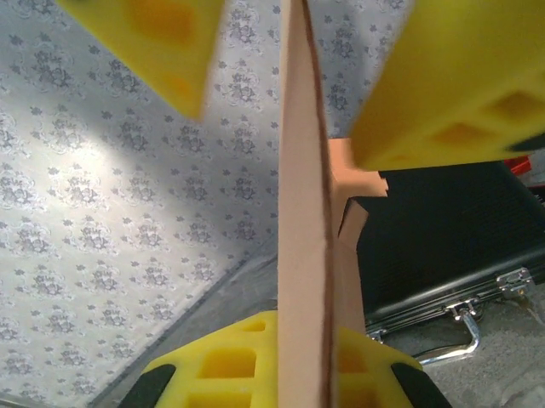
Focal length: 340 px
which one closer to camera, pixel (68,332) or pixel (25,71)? pixel (25,71)
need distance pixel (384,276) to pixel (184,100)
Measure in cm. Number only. 32.6
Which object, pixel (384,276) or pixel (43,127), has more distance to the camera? pixel (43,127)
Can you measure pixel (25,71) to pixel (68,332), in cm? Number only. 45.0
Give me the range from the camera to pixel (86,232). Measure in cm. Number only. 54.5
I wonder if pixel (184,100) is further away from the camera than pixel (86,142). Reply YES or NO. NO
